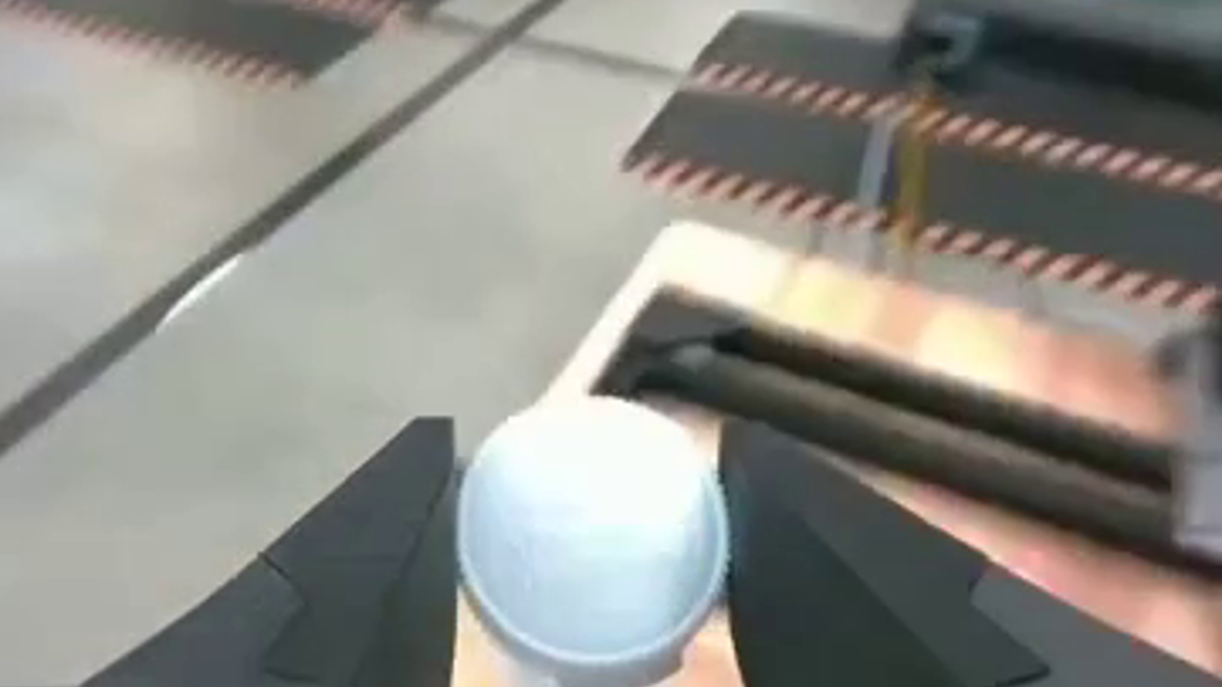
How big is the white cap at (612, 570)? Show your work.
Real size ≈ 2.7 cm
Edges: (525, 410), (669, 675)
Size in the image = √((669 − 525)² + (675 − 410)²) = 302 px
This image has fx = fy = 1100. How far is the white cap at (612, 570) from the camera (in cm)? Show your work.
Depth = focal length × real size / size in the image = 1100 × 2.7 / 302 = 9.8 cm
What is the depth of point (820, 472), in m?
0.092
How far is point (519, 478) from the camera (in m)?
0.104
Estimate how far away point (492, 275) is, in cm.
215.2
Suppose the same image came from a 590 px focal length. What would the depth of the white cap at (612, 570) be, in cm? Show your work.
Depth = focal length × real size / size in the image = 590 × 2.7 / 302 = 5.3 cm
